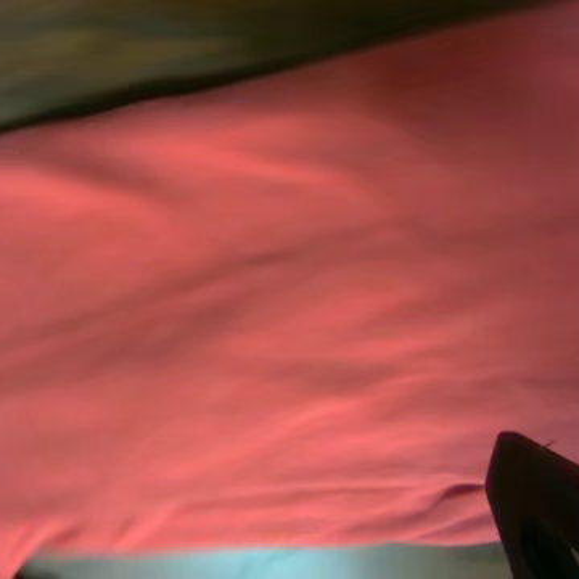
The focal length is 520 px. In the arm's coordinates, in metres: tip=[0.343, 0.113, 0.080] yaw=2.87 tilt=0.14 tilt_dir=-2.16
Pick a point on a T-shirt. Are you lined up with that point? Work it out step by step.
T-shirt: at (229, 296)
Spot straight below the gripper: (216, 310)
Error right in the image ≈ 0.004 m
Error up in the image ≈ 0.005 m
Image right, in the arm's axes = (cos(yaw), sin(yaw)) = (cos(2.87), sin(2.87)) = (-0.963, 0.268)
Image up, in the arm's axes = (-sin(yaw), cos(yaw)) = (-0.268, -0.963)
Move = error right × image right + error up × image up = 0.004 × (-0.963, 0.268) + 0.005 × (-0.268, -0.963) = (-0.005, -0.004) m
Target = tip + move = (0.343, 0.113) + (-0.005, -0.004) = (0.338, 0.109) m
Length of the move = √((-0.005)² + (-0.004)²) = 0.006 m
Lined up (within 0.02 m)? 0.006 < 0.02, so yes
